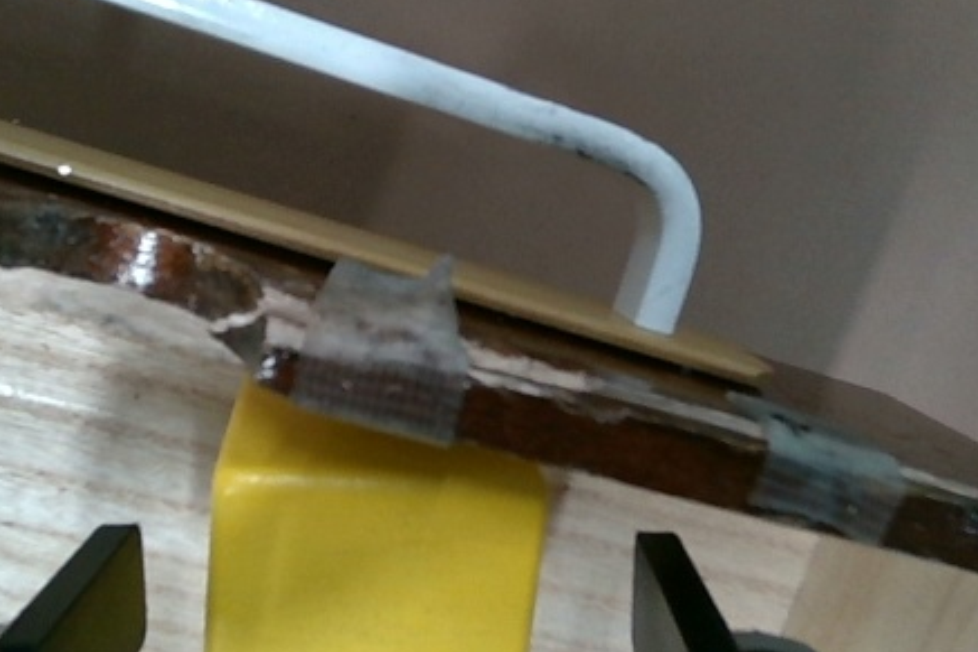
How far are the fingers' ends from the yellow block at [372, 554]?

Around 36 millimeters, I'd say.

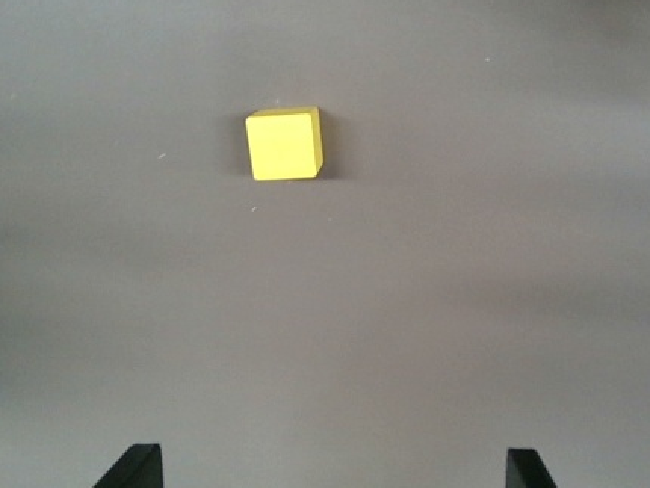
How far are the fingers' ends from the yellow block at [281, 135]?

Around 325 millimeters, I'd say.

